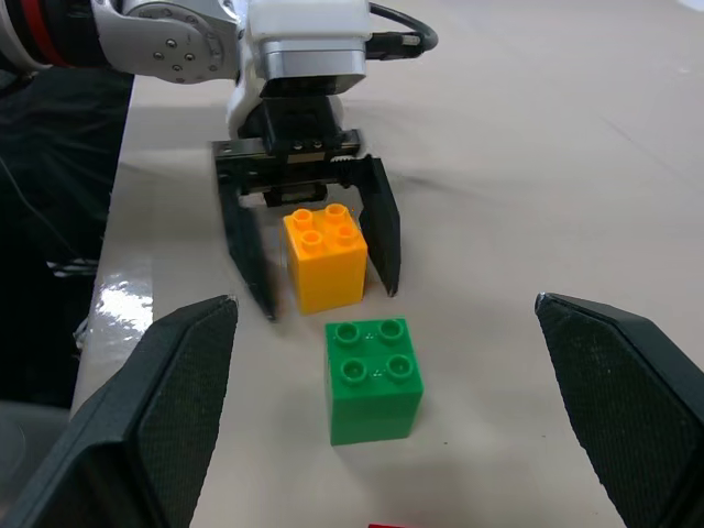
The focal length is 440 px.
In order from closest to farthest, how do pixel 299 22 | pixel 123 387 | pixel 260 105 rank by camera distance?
pixel 123 387, pixel 299 22, pixel 260 105

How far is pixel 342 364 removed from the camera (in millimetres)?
149

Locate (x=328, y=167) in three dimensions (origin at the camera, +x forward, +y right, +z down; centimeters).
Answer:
(23.3, -1.0, -5.1)

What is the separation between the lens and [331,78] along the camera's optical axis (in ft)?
0.569

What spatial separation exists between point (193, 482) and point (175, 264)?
0.170 meters

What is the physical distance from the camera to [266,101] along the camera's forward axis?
0.688 ft

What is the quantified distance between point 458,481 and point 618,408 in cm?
10.3

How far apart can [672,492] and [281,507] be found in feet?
0.414

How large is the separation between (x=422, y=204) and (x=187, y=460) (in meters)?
0.220

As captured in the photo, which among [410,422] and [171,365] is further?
[410,422]

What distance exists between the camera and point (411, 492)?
0.517ft

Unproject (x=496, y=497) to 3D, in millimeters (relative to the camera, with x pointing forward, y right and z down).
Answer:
(156, 54, 85)

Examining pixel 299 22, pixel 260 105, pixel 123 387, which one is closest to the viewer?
pixel 123 387

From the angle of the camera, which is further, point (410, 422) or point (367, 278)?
point (367, 278)

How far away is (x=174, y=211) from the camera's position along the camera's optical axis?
0.835ft

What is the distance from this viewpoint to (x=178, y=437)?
0.068m

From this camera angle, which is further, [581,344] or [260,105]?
[260,105]

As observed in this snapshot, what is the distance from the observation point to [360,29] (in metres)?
0.161

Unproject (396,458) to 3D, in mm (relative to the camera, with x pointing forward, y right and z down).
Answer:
(166, 19, 75)

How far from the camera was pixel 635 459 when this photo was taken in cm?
6.9

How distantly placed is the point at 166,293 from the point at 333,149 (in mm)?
110

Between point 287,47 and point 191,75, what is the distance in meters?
0.116

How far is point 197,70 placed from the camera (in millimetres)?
247
